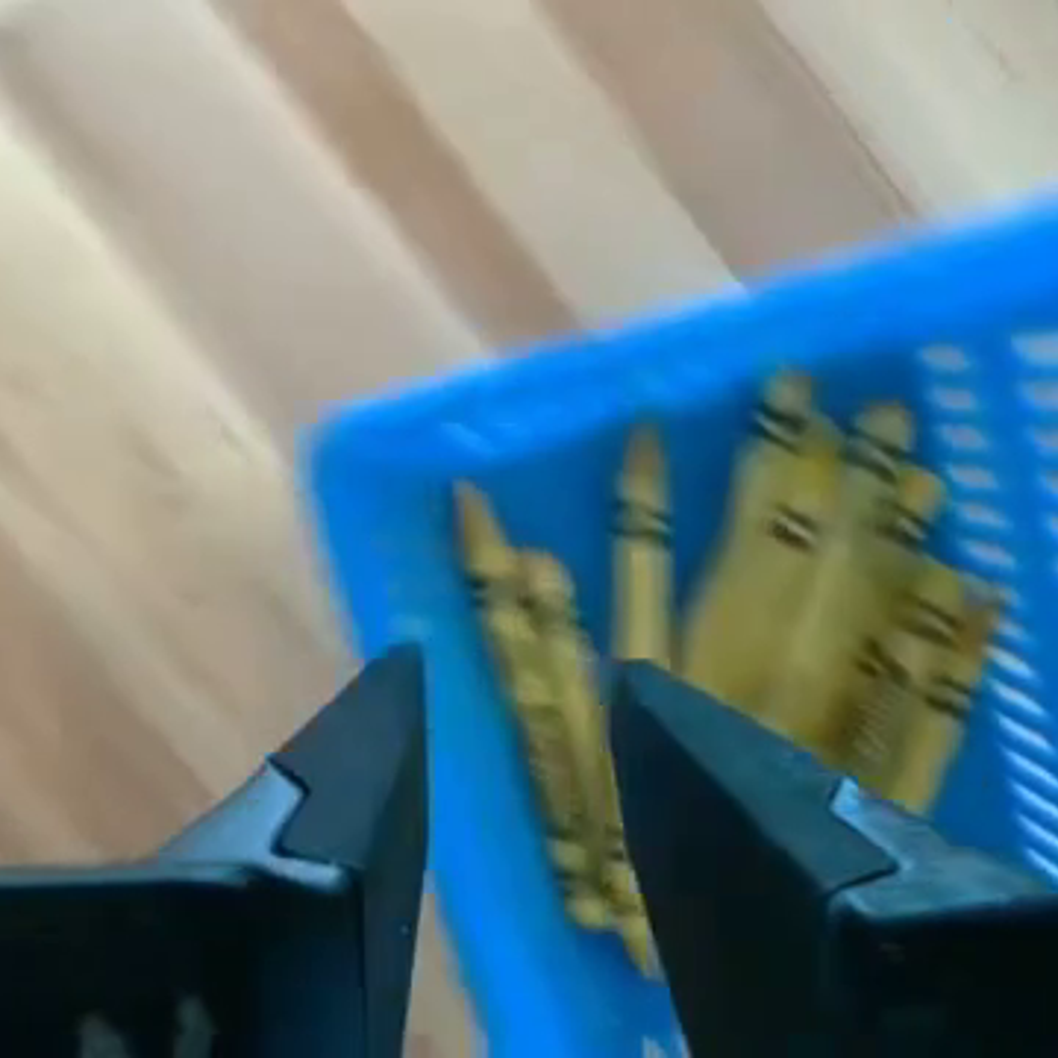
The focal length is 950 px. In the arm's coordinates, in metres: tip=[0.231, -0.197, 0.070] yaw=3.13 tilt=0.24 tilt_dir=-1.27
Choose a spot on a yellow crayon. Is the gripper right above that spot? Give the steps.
Yellow crayon: pixel (489, 559)
Going straight down, the gripper lands at: (537, 584)
Offset right in the picture ≈ -0.009 m
Offset up in the picture ≈ 0.005 m
Picture right, in the arm's axes = (cos(yaw), sin(yaw)) = (cos(3.13), sin(3.13)) = (-1.000, 0.012)
Picture up, in the arm's axes = (-sin(yaw), cos(yaw)) = (-0.012, -1.000)
Move = offset right × picture right + offset up × picture up = -0.009 × (-1.000, 0.012) + 0.005 × (-0.012, -1.000) = (0.009, -0.005) m
Target = tip + move = (0.231, -0.197) + (0.009, -0.005) = (0.240, -0.202) m
Distance to move = √(0.009² + (-0.005)²) = 0.010 m
Lined up (within 0.02 m)? 0.010 < 0.02, so yes
